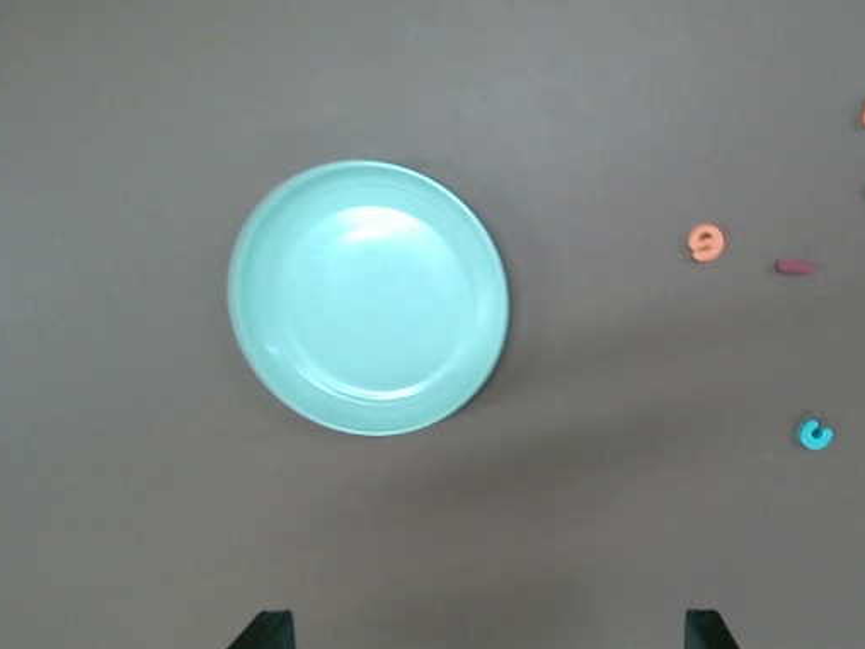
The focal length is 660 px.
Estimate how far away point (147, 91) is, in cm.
46.2
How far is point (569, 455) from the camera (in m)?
0.528
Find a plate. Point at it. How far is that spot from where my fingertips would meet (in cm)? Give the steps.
Where the fingertips would meet: at (491, 625), depth ~ 16.4 cm
Plate: at (370, 290), depth ~ 49.0 cm
Ahead = object depth - fingertip depth = 49.0 - 16.4 = 32.6 cm
Right of the fingertips ~ -11.1 cm
Down from the fingertips ~ -12.5 cm
Total distance = sqrt(ahead**2 + right**2 + down**2) = sqrt(32.6**2 + (-11.1)**2 + (-12.5)**2) = 36.6 cm
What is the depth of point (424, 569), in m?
0.546
